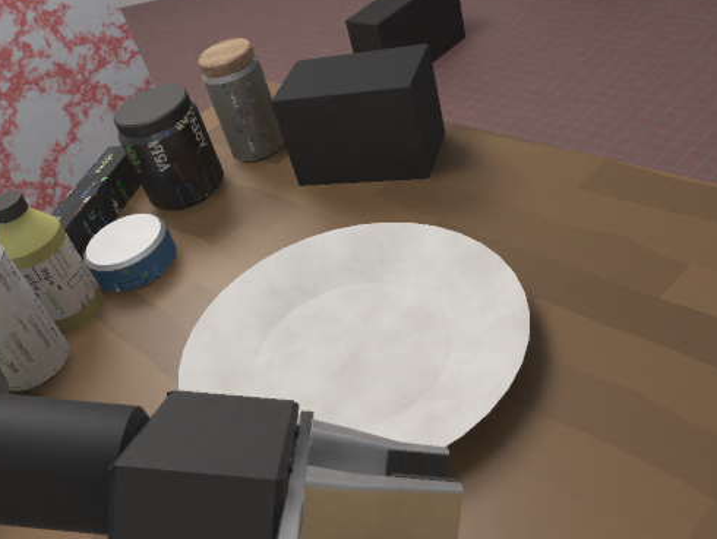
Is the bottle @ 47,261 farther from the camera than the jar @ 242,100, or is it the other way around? The jar.
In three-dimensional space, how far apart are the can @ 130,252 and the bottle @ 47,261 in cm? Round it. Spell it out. Eight centimetres.
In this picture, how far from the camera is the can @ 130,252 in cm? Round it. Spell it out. Seventy-one centimetres.
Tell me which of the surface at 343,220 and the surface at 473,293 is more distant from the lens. The surface at 343,220.
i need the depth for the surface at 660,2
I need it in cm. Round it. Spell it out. Two hundred seventy centimetres.
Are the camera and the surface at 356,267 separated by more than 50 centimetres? Yep.
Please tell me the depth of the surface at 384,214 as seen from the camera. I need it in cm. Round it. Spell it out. Seventy-two centimetres.
